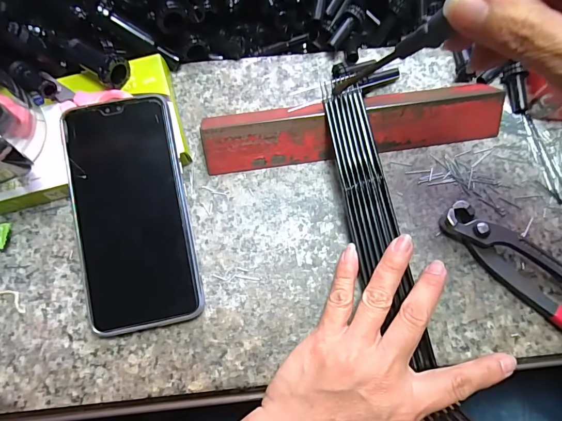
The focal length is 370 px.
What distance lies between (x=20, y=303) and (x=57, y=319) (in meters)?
0.03

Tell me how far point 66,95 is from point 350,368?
0.913ft

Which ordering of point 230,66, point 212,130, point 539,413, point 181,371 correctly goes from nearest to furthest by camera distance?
1. point 181,371
2. point 212,130
3. point 230,66
4. point 539,413

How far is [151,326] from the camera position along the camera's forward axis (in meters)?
0.25

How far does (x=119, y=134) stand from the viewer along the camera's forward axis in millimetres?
257

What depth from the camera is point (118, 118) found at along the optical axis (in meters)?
0.26

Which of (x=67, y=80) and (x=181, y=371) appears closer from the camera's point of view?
(x=181, y=371)

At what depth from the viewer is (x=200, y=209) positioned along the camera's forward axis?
0.28 m

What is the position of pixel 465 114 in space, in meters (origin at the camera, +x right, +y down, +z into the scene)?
(0.142, -0.073, 0.281)

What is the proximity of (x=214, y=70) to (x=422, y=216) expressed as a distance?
0.21m

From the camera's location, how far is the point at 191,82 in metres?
0.31

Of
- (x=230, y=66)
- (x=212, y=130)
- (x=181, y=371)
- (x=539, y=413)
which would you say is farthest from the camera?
(x=539, y=413)

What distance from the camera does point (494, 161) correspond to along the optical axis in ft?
0.95

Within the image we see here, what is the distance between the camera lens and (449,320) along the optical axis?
0.829 feet

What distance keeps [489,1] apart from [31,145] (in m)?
0.29

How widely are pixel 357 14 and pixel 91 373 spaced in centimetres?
33.3

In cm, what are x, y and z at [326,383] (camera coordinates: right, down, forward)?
(2.7, 10.0, 21.3)

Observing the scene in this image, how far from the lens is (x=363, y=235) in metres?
0.26

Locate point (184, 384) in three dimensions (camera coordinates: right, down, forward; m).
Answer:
(-0.063, 0.114, 0.240)

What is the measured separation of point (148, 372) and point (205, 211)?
11.5cm

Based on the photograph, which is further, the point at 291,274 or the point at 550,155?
the point at 550,155

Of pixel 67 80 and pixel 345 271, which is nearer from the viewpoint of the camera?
pixel 345 271

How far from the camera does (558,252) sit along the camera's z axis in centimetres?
26.7
